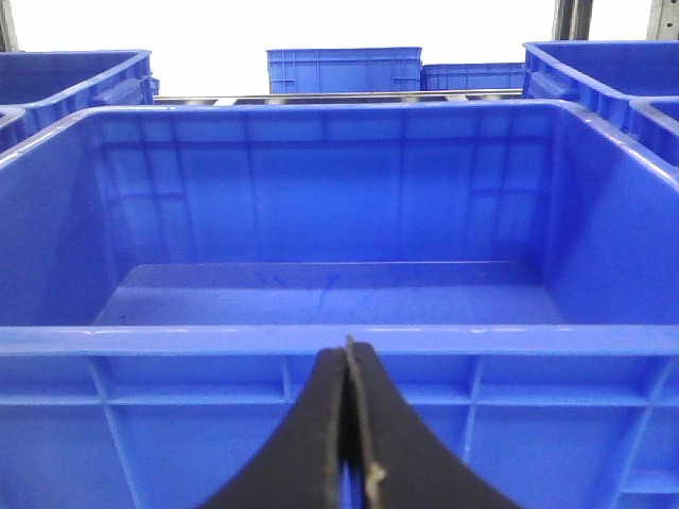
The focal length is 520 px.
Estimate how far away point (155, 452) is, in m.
0.22
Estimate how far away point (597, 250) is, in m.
0.38
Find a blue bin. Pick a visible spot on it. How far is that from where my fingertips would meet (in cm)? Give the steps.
Where the fingertips would meet: pixel (349, 385), depth ≈ 11.7 cm
Blue bin: pixel (366, 69), depth ≈ 145.6 cm
Ahead = object depth - fingertip depth = 145.6 - 11.7 = 133.9 cm
Right of the fingertips ≈ 8.1 cm
Down from the fingertips ≈ -51.2 cm
Straight-line distance = √(ahead² + right² + down²) = √(133.9² + 8.1² + (-51.2)²) = 143.6 cm
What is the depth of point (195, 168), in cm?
48.0
